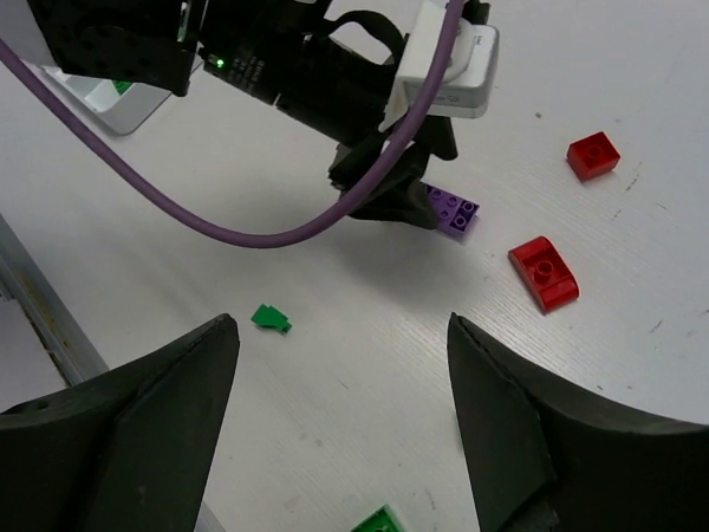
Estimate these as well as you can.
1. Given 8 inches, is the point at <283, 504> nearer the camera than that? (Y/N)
N.
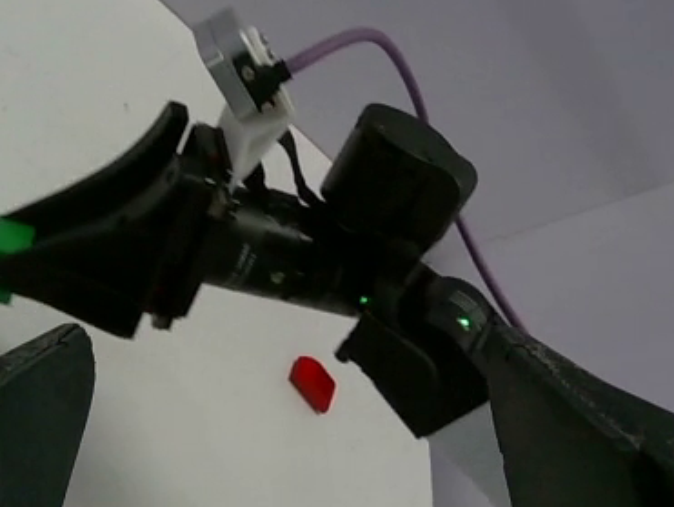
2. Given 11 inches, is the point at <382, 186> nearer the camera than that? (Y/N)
N.
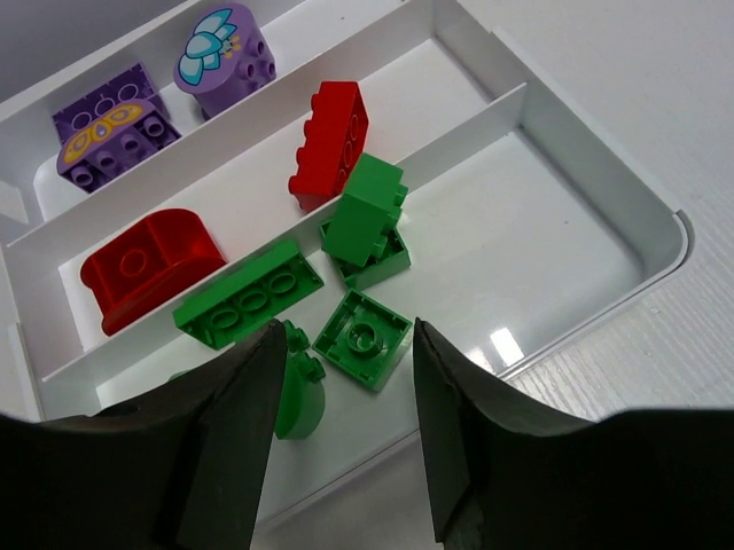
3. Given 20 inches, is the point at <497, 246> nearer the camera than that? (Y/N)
Y.
